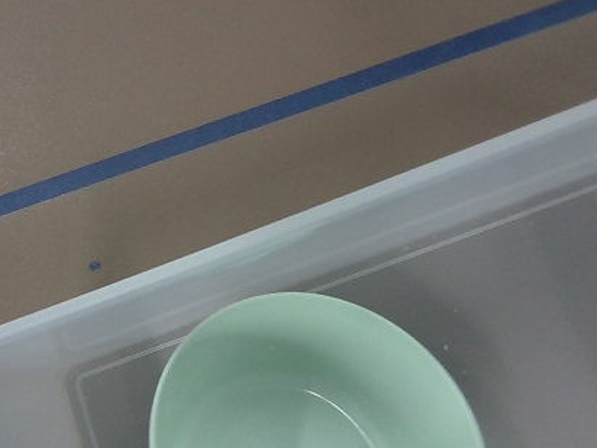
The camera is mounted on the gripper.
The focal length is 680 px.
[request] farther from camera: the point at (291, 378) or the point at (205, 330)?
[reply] the point at (291, 378)
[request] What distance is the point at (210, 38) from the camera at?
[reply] roughly 325 mm
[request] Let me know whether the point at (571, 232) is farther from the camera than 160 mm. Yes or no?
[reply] yes
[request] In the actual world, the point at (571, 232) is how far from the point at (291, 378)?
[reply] roughly 133 mm
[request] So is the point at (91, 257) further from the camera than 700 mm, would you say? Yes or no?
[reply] no
